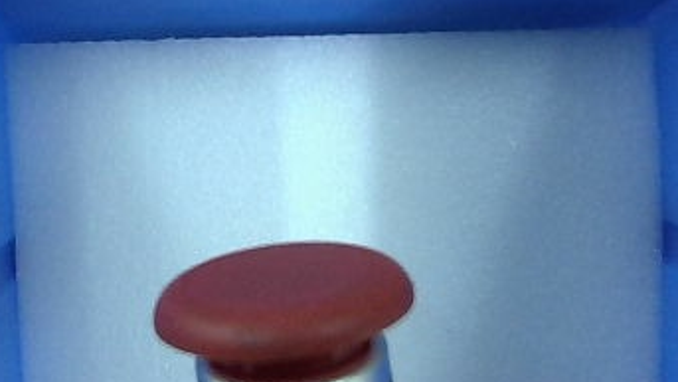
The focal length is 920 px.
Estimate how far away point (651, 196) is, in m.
0.25
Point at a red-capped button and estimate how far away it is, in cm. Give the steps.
Position in the image: (275, 315)
Opposite edges: (155, 312), (404, 312)
Span in pixels = 404 − 155 = 249 px
True span ≈ 3.9 cm
Depth = focal length × true span / span in pixels = 920 × 3.9 / 249 = 14.4 cm
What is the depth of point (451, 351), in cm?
25.6
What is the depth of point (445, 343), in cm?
25.6
